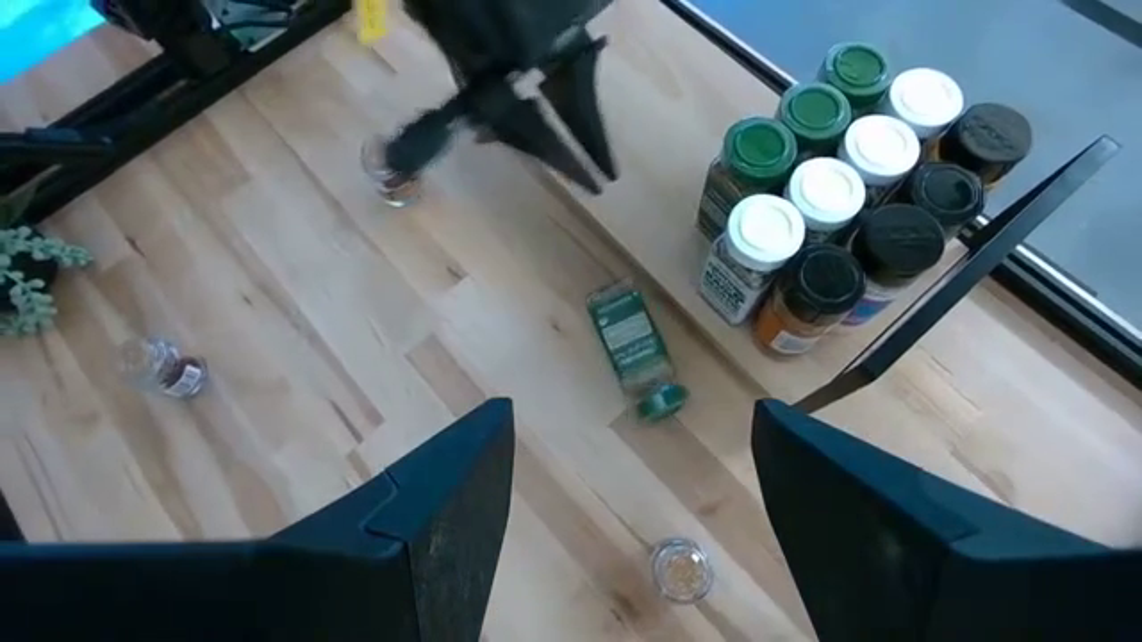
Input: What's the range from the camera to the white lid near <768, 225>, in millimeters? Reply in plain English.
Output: From the viewpoint of this photo, the white lid near <768, 225> is 339 mm away.
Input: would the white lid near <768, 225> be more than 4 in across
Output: no
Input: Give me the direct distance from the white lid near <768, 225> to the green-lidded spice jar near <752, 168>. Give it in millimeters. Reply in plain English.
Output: The distance from the white lid near <768, 225> to the green-lidded spice jar near <752, 168> is 41 mm.
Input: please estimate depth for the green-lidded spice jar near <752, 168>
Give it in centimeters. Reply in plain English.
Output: The range from the camera to the green-lidded spice jar near <752, 168> is 35.4 cm.
